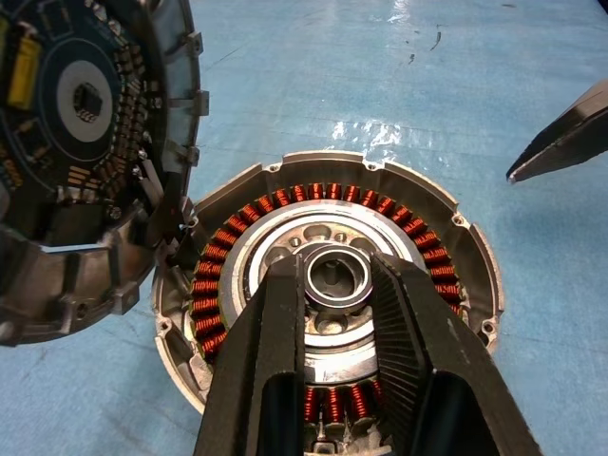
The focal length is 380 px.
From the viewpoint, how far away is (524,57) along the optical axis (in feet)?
0.77

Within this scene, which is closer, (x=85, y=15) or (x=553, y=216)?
(x=85, y=15)

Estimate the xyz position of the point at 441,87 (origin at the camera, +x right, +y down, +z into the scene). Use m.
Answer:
(0.080, -0.083, 0.216)

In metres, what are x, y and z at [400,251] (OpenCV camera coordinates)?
(0.028, 0.006, 0.110)

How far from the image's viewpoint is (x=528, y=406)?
110 mm

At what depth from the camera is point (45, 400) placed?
116mm

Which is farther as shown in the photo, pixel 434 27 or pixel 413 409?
pixel 434 27

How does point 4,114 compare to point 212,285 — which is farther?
point 212,285

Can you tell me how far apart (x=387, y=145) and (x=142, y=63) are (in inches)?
4.99

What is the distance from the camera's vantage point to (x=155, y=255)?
10.2cm

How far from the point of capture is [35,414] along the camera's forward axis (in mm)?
113

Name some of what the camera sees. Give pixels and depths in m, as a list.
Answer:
- lid [81, 142]: 0.076 m

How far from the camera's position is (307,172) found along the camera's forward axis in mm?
133

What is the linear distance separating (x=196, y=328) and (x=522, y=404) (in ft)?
0.32

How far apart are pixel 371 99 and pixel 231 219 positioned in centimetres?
13.2

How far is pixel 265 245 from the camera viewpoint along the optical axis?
113 mm

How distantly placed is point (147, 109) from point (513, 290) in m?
0.13

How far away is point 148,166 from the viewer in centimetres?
9.8
